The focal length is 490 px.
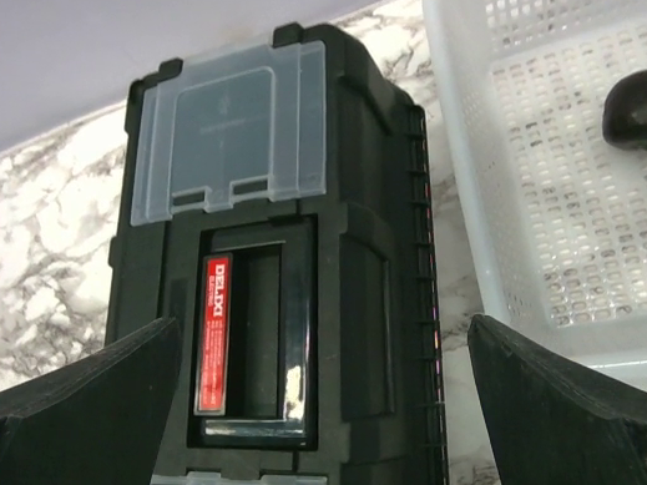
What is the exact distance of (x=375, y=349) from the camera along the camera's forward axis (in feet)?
0.89

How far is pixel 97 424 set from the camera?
0.10m

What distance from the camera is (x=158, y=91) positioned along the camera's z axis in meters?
0.35

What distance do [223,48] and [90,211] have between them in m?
0.40

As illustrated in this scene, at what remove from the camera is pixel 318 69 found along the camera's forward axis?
30.5 centimetres

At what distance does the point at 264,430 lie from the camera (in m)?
0.26

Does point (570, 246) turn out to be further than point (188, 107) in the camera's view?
Yes

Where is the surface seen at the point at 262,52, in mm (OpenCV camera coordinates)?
(-40, -123, 325)

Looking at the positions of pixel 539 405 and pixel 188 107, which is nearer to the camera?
pixel 539 405

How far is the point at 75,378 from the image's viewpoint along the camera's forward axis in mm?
97

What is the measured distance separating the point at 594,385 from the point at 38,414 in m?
0.10

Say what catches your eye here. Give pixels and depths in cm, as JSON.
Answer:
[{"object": "white basket", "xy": [466, 186], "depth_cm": 35.1}, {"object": "black toolbox", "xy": [278, 286], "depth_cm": 27.9}, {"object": "dark ball", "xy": [646, 109], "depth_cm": 35.4}]

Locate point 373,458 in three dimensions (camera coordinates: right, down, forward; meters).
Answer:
(0.025, 0.110, 0.244)

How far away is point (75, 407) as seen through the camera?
0.09 m

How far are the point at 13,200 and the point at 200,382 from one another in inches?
23.60

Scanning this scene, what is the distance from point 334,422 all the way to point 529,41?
1.337ft

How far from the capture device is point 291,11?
587 mm

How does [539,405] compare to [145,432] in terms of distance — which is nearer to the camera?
[539,405]
